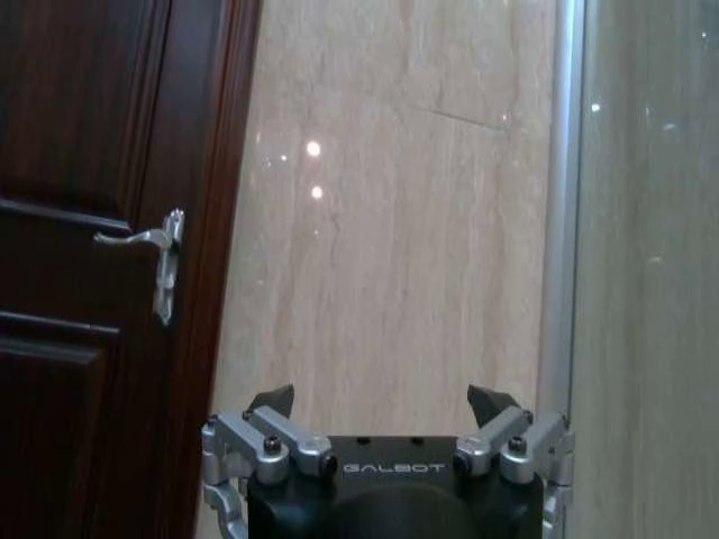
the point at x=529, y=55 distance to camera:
64.1 cm
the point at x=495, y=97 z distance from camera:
62.5 cm
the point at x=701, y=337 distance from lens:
64.4 cm
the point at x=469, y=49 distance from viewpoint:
62.5 cm
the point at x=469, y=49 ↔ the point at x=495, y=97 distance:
7.7 cm
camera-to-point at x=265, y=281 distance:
54.6 cm
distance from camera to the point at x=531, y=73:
63.9 cm
